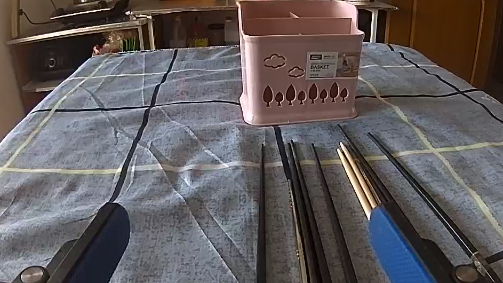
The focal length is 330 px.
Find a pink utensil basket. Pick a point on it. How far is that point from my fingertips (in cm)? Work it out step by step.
Where the fingertips would meet: pixel (250, 200), depth ~ 13.1 cm
Pink utensil basket: pixel (300, 67), depth ~ 37.9 cm
Ahead = object depth - fingertip depth = 37.9 - 13.1 = 24.8 cm
Right of the fingertips ~ 5.8 cm
Down from the fingertips ~ -9.1 cm
Straight-line distance = sqrt(ahead**2 + right**2 + down**2) = sqrt(24.8**2 + 5.8**2 + (-9.1)**2) = 27.0 cm
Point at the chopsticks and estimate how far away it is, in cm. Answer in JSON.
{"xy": [316, 238], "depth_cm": 22.9}
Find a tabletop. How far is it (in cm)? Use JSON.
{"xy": [41, 169], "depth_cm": 30.7}
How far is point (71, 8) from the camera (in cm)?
129.5
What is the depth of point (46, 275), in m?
0.065
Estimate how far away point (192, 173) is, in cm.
30.8
